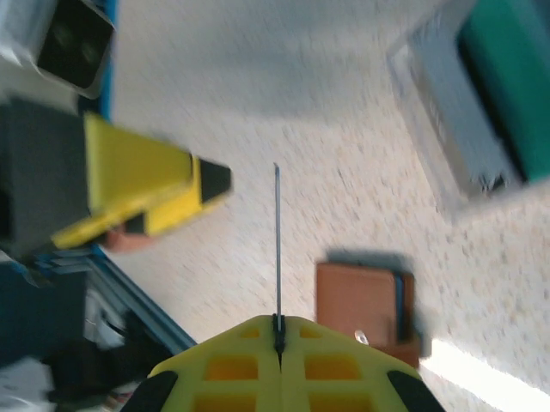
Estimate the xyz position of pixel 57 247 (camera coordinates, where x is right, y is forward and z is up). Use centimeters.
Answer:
(-9.0, 13.7, -1.6)

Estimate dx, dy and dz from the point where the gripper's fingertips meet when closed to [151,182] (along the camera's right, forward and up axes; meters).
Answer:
(-0.050, 0.037, 0.045)

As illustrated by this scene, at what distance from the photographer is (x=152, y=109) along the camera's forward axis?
506mm

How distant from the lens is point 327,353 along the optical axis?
70 millimetres

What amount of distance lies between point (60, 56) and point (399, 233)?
0.232 m

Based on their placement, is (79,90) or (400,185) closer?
(79,90)

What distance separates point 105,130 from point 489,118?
16.4 centimetres

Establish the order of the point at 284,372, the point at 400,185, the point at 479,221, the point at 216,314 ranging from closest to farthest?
the point at 284,372
the point at 479,221
the point at 400,185
the point at 216,314

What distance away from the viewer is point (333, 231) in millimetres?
284

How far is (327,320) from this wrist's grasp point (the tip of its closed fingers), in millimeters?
192

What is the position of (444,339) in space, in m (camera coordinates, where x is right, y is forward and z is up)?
(0.113, 0.224, -0.087)

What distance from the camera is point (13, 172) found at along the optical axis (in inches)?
4.83

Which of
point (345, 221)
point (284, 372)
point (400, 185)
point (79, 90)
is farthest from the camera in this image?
point (345, 221)

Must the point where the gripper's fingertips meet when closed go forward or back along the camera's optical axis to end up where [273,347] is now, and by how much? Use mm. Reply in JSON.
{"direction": "back", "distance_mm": 21}

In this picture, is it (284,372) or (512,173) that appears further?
(512,173)

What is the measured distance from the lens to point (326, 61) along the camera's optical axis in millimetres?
283

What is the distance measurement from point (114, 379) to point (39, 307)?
14.39 inches

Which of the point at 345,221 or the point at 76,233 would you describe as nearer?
the point at 76,233

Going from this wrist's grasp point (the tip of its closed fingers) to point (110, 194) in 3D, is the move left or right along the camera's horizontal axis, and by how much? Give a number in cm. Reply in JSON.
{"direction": "left", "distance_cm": 6.1}

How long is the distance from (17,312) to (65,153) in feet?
2.446

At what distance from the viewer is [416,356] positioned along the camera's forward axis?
0.226 metres

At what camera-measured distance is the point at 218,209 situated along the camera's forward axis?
0.397 metres

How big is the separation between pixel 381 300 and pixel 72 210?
0.649 feet

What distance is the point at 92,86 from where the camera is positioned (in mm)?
189

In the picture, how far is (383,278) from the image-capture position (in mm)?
233

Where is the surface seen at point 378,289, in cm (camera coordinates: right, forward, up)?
(7.2, 23.7, -5.7)

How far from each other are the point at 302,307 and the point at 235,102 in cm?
22.8
